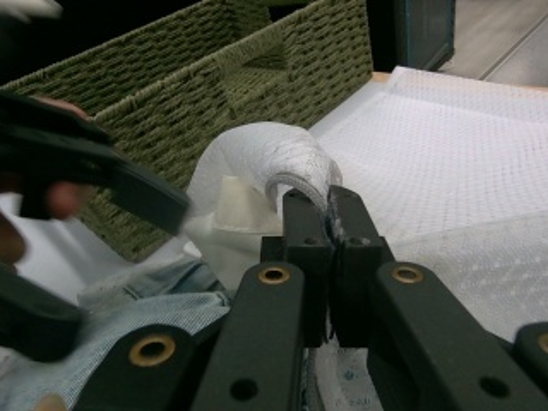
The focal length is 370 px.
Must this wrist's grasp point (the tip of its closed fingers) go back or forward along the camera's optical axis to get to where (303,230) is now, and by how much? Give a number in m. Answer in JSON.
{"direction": "back", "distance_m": 0.023}

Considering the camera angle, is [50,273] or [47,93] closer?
[50,273]

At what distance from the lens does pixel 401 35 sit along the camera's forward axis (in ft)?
4.896

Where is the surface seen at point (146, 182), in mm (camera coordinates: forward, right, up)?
(184, -61, 11)

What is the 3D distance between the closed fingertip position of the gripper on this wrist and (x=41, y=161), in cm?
13.4

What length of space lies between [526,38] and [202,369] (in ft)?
8.086

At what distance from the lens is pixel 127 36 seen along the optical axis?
0.499 m

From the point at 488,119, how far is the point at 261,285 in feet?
1.176

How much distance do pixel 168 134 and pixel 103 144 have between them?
0.117 metres

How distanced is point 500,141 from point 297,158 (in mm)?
272

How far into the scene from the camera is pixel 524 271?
202 millimetres

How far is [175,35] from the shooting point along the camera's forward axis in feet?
1.774

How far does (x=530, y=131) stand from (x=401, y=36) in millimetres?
1375

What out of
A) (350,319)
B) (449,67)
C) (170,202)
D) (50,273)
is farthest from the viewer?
(449,67)

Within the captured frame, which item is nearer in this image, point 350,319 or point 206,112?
point 350,319

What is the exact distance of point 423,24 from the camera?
1.611m

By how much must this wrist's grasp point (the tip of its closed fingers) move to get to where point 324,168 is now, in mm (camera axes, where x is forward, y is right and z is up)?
(18, 2, 19)

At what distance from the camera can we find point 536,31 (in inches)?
76.15

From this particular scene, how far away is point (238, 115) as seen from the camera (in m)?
0.346

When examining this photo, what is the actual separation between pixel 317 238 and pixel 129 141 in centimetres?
24.1

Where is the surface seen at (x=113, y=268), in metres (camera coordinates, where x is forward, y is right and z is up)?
(0.332, -0.138, -0.054)

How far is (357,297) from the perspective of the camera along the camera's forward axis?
0.080 m

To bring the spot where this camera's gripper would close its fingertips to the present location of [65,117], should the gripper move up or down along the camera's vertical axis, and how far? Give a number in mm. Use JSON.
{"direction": "up", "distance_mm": 50}

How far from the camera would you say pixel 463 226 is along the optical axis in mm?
254

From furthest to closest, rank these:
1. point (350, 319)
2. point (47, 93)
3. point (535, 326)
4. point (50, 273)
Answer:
point (47, 93)
point (50, 273)
point (350, 319)
point (535, 326)

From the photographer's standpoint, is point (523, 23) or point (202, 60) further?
point (523, 23)

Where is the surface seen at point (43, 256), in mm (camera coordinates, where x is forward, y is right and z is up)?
(380, -226, -50)
